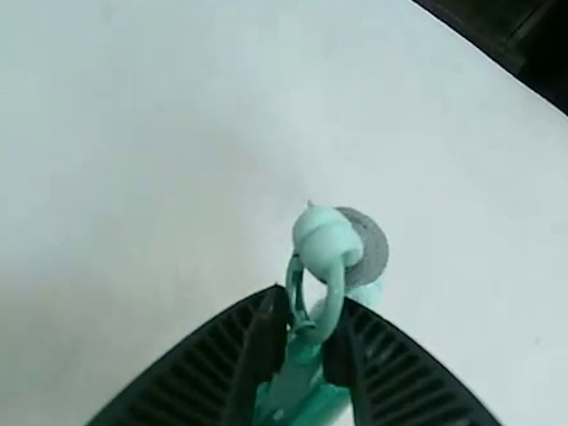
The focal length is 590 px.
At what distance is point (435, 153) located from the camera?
0.371 meters

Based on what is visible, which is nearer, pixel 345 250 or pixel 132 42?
pixel 345 250

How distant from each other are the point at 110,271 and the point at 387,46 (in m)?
0.232

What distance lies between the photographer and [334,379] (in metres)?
0.125

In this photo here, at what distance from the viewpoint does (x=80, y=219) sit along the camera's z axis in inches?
13.51

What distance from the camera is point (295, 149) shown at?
367 millimetres

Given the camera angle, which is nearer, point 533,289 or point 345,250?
point 345,250

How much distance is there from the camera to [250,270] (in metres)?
0.335

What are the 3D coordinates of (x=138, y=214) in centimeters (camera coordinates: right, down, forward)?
(-8.3, 0.1, 34.6)

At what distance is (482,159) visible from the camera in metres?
0.370

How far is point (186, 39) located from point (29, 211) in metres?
0.147

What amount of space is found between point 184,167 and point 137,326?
9.8 centimetres

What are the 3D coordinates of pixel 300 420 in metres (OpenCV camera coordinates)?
(0.004, 0.053, 0.149)

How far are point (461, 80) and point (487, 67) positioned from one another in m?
0.023

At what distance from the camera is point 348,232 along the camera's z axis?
13.4 cm

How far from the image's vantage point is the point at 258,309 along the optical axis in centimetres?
12.8

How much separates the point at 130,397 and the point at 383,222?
0.268 m

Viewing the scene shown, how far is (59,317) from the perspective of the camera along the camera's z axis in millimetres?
321

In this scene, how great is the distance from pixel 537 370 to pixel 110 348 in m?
0.235

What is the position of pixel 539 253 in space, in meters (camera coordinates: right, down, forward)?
(0.156, 0.024, 0.346)

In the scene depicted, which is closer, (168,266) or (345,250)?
(345,250)
